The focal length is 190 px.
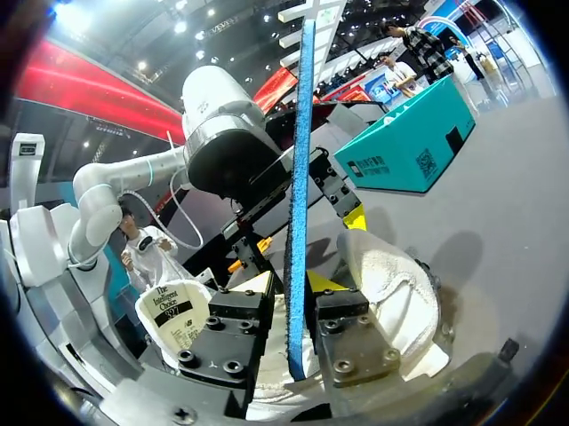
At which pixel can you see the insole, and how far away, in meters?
(298, 177), 0.075 meters

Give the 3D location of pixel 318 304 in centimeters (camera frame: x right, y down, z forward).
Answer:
(1.3, 4.3, 7.2)

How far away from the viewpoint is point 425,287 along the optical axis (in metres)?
0.076

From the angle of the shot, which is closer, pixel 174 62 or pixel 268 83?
pixel 174 62

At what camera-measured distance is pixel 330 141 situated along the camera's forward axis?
2.415 meters

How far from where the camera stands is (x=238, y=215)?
0.191 m

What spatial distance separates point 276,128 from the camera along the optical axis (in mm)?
2566

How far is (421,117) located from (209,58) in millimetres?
6341

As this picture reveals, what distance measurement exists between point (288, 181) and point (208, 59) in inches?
250.94

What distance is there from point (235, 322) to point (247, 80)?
6697 mm

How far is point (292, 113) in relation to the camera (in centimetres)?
244.0

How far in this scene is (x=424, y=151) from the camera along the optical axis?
264mm

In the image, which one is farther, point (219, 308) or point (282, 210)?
point (282, 210)

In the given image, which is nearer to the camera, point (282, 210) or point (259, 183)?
point (259, 183)

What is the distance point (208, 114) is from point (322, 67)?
780.1 cm

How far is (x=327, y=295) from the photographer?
0.079 metres

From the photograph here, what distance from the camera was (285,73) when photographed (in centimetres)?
551.4

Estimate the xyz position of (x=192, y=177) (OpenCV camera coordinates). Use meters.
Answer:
(-0.076, -0.021, 0.135)
